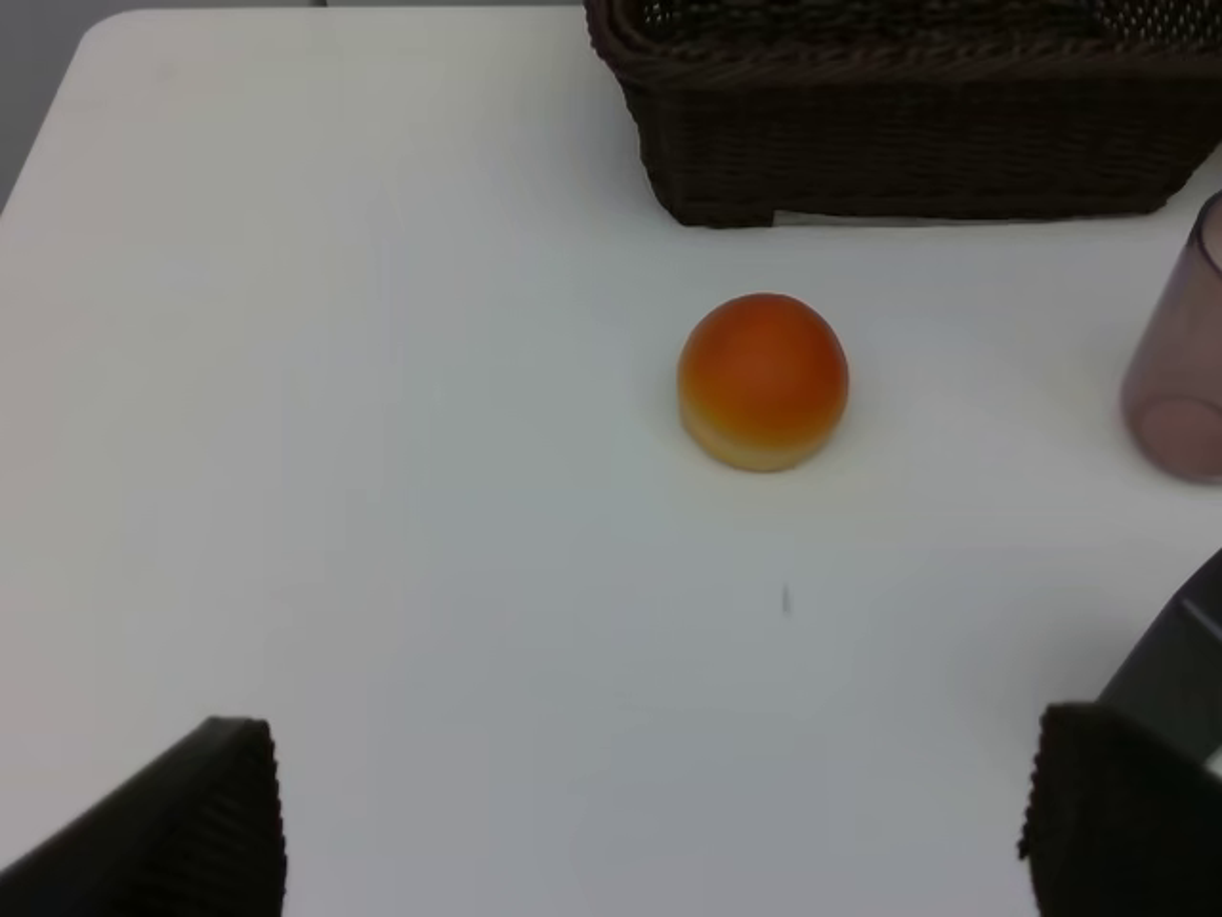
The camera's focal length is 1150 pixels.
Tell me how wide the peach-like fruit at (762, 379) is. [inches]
2.5 in

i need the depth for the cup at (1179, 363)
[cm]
41.1 cm

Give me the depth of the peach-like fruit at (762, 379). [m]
0.424 m

